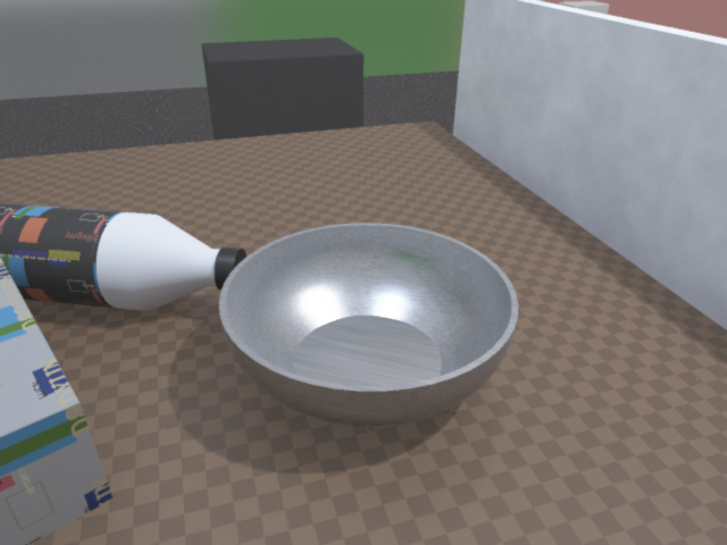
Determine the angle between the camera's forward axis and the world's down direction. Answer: 58°
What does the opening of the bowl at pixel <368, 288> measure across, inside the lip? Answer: 163 mm
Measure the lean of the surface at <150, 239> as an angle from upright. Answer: 55°
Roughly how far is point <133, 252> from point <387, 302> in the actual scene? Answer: 172 mm
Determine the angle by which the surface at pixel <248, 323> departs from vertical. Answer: 33°
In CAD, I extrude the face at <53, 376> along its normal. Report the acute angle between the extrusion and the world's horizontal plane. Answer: 90°
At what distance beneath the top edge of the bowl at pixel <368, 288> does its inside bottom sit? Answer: 53 mm
